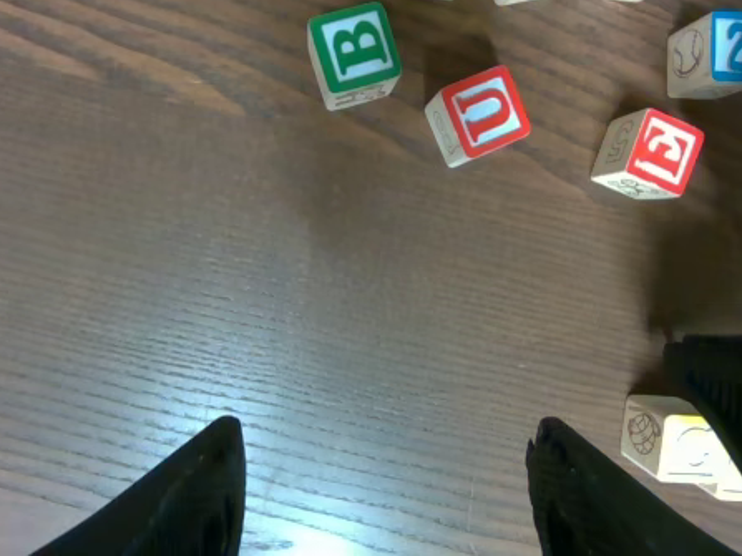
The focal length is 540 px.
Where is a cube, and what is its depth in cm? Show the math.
Pixel: (651, 146)
Edge pixels: (604, 137), (691, 174)
Size in the image = sqrt((691 - 604)**2 + (174 - 137)**2) = 95 px
Real size ~ 4.0 cm
Depth = focal length * real size / size in the image = 540 * 4.0 / 95 = 22.7 cm
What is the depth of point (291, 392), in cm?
24.1
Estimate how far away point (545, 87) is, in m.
0.251
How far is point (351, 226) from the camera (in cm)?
24.1
